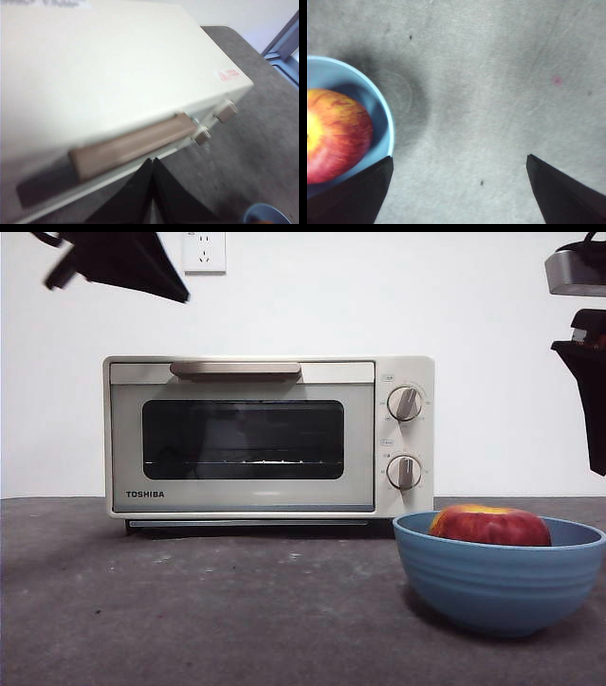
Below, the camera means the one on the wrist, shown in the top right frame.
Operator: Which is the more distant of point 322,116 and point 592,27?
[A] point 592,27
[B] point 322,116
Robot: A
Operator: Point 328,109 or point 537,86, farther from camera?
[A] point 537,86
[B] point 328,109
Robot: A
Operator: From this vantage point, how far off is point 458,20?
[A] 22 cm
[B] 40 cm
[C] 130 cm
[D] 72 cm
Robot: A
